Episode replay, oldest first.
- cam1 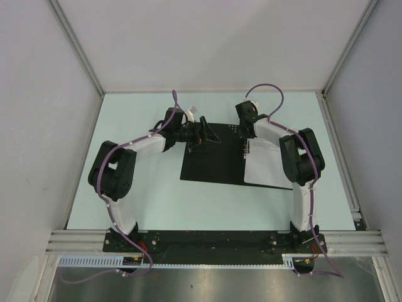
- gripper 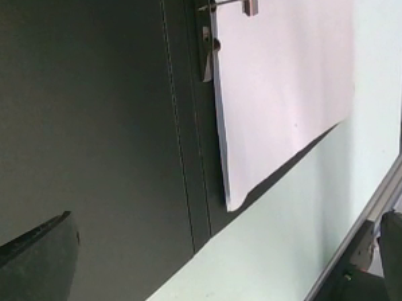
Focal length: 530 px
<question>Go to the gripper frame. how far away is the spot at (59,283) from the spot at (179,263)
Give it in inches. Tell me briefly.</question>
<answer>About 7.6 inches.</answer>
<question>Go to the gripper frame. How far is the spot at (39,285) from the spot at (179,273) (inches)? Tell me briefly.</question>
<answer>It's about 8.4 inches.</answer>
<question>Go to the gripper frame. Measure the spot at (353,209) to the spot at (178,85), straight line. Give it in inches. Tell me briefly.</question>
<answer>That's roughly 14.8 inches.</answer>
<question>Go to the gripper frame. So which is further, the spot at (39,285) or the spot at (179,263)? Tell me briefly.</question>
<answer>The spot at (179,263) is further.</answer>
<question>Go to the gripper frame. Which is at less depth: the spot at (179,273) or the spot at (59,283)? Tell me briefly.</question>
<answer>the spot at (59,283)</answer>
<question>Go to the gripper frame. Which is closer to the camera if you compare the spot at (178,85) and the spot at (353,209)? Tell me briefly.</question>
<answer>It's the spot at (178,85).</answer>
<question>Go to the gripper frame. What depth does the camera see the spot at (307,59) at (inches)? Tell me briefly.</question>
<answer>Approximately 16.4 inches.</answer>
